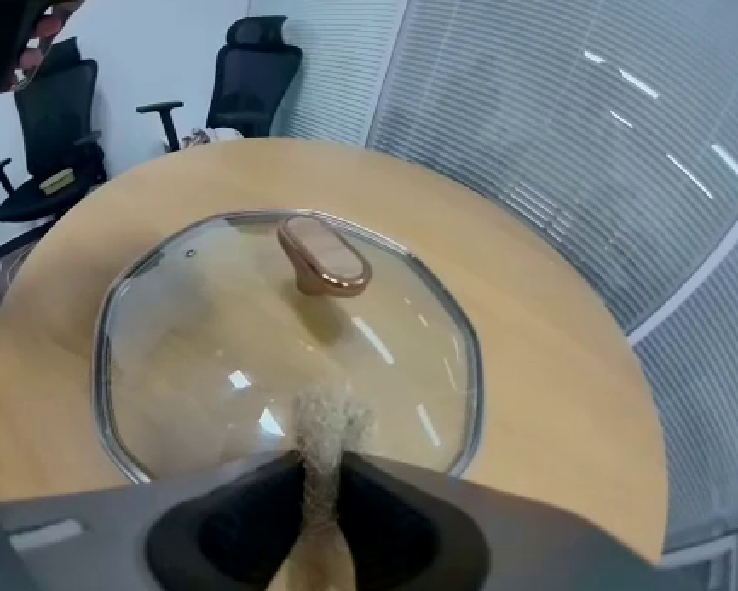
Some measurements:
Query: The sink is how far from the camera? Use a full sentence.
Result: I can't tell, because I don't see any sink.
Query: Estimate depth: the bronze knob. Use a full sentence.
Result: The bronze knob has a depth from the camera of 139 millimetres.
